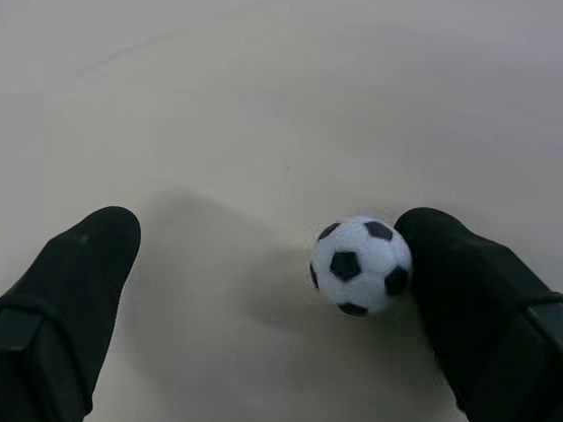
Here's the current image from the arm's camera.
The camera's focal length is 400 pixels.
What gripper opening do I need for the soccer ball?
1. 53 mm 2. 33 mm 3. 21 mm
3
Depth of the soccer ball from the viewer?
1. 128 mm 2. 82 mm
2
